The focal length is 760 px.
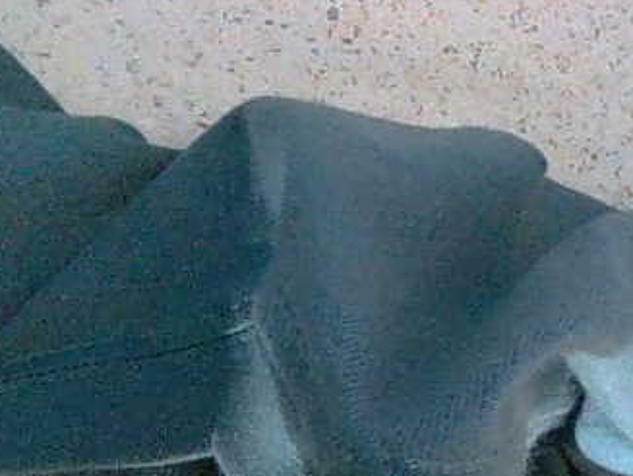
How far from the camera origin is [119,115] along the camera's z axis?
0.215m

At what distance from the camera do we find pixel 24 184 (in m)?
0.164

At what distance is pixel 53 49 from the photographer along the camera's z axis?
0.211m

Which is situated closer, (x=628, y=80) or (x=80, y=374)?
(x=80, y=374)

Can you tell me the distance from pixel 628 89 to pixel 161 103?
0.182 m

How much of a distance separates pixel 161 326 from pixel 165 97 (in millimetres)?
92

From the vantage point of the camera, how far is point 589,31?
28.6cm

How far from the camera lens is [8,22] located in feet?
0.682

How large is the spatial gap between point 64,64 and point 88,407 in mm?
107

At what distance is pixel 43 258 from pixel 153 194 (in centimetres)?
2.6

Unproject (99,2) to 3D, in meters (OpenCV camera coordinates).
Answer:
(-0.060, -0.065, 0.218)

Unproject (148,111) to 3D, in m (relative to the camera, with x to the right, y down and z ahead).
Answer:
(-0.047, -0.036, 0.218)

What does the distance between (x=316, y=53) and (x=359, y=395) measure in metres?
0.172

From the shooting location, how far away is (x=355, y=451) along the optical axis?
8.0cm

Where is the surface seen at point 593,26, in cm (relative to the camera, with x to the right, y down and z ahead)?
(10.7, -8.2, 28.8)

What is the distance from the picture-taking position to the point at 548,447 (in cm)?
19.9

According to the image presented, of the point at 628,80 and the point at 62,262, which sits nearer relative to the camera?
the point at 62,262

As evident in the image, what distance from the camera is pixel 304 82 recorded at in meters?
0.238

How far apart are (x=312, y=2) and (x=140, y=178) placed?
99 millimetres

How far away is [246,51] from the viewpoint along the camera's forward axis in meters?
0.232
